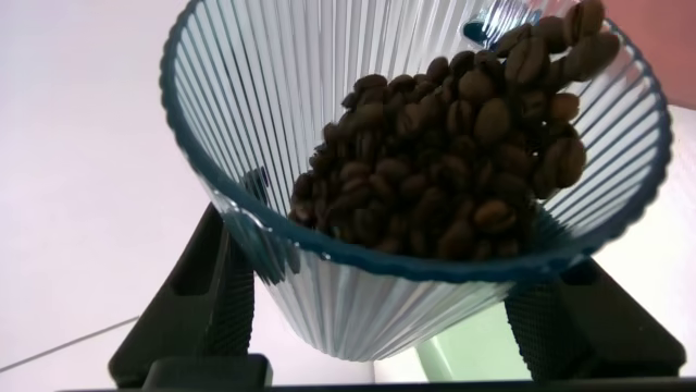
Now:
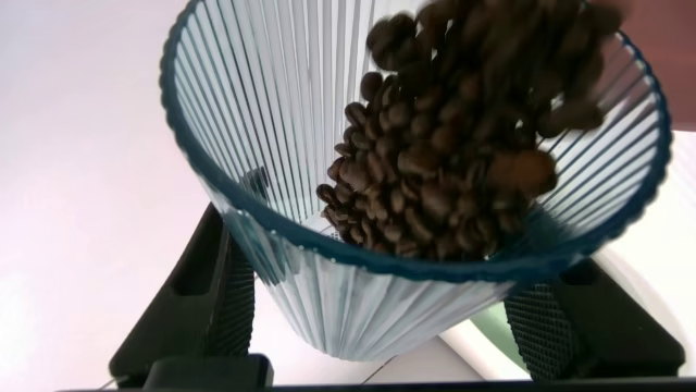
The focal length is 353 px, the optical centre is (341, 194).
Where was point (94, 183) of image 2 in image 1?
[71, 127]
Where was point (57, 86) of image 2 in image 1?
[72, 16]
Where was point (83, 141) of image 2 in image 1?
[77, 79]
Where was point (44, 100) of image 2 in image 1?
[53, 26]
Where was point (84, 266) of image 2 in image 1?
[23, 215]
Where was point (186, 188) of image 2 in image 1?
[166, 163]
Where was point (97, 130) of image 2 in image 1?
[96, 73]
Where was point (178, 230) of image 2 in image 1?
[143, 206]
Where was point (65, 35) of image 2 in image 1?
out of view
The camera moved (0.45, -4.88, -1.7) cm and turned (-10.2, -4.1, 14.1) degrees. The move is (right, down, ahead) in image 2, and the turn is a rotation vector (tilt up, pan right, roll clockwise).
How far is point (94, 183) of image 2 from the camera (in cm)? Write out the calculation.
In image 1: (71, 127)
Lens distortion: small
With the camera's turn undone = (71, 127) rotated by (10.2, 4.1, -14.1) degrees = (86, 130)
Disparity in y = 130 − 183 = -53 px
Pixels from centre = 130 − 194 = -64 px
Depth = (focal length × move down − pixels from centre × move ahead) ÷ disparity = (353 × (-4.88) − (-64) × (-1.7)) ÷ (-53) = (-1722.64 − 108.8) ÷ (-53) = -1831.44 ÷ (-53) = 34.6 cm
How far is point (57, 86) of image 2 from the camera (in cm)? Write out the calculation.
In image 1: (72, 16)
Lens distortion: small
With the camera's turn undone = (72, 16) rotated by (10.2, 4.1, -14.1) degrees = (44, 17)
Disparity in y = 17 − 86 = -69 px
Pixels from centre = 17 − 194 = -177 px
Depth = (focal length × move down − pixels from centre × move ahead) ÷ disparity = (353 × (-4.88) − (-177) × (-1.7)) ÷ (-69) = (-1722.64 − 300.9) ÷ (-69) = -2023.54 ÷ (-69) = 29.3 cm
